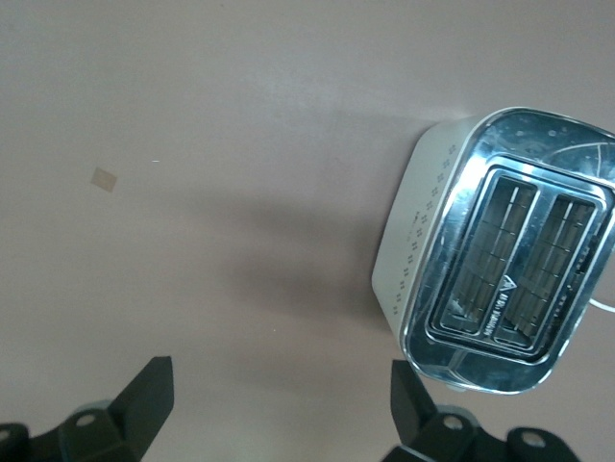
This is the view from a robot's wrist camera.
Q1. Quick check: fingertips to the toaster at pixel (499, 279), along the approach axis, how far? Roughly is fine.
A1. Still 6in.

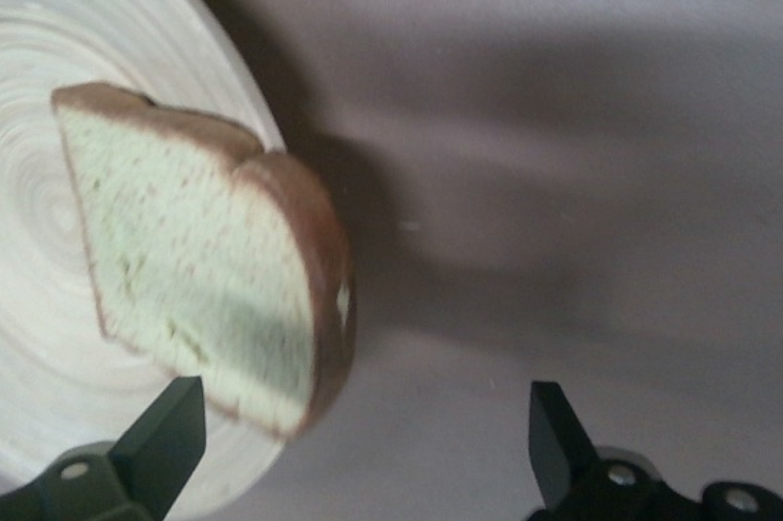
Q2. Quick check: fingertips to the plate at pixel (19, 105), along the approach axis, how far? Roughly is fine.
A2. Still 4in.

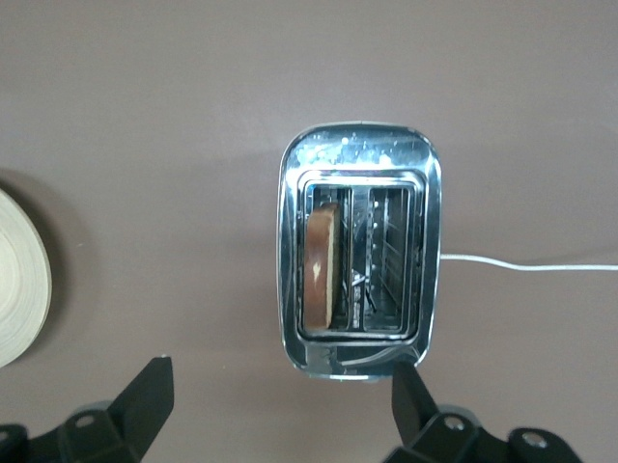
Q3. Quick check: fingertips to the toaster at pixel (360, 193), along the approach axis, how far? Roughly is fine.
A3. Still 7in.

